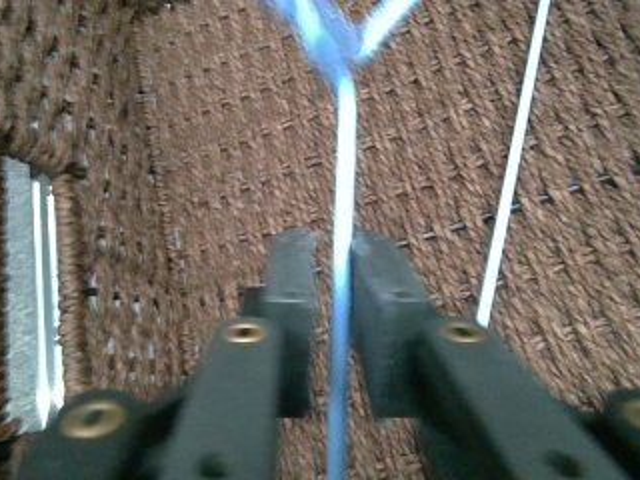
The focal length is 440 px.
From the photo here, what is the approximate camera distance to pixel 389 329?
7.7 cm

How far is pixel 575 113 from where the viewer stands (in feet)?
0.625

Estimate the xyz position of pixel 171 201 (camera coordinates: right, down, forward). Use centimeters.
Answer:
(-7.5, -2.0, 21.3)

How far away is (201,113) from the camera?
0.225 metres

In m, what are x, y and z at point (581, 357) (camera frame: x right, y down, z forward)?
(0.095, 0.043, 0.167)

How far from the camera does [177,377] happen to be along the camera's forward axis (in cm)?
18.0

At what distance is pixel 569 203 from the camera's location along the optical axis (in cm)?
18.1

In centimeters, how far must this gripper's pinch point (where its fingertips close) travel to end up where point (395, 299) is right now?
3.9

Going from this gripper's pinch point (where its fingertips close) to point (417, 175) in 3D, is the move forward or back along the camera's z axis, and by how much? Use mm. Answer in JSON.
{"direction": "forward", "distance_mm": 82}

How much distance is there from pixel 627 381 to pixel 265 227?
0.496 feet

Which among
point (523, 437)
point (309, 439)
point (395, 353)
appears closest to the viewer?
point (523, 437)

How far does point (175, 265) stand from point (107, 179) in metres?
0.053

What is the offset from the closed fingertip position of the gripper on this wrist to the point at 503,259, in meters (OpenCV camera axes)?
(0.073, 0.000, 0.066)

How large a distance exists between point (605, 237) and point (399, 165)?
0.277 ft

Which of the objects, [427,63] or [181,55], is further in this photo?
[181,55]

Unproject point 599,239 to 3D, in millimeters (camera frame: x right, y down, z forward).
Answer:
(107, 0, 176)

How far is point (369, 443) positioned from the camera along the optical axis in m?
0.174

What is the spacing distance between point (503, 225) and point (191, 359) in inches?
5.71

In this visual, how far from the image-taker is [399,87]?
20.9 centimetres

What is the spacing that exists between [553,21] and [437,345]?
0.652ft

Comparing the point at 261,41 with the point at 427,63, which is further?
the point at 261,41

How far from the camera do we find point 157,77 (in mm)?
233

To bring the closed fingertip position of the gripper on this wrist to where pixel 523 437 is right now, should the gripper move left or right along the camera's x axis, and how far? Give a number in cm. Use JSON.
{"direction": "right", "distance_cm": 2.2}

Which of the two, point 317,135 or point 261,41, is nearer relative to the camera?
point 317,135

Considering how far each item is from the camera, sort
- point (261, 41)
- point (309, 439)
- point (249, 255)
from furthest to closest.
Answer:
point (261, 41) → point (249, 255) → point (309, 439)

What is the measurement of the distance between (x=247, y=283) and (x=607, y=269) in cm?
14.4

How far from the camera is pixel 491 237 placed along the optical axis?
0.183 meters
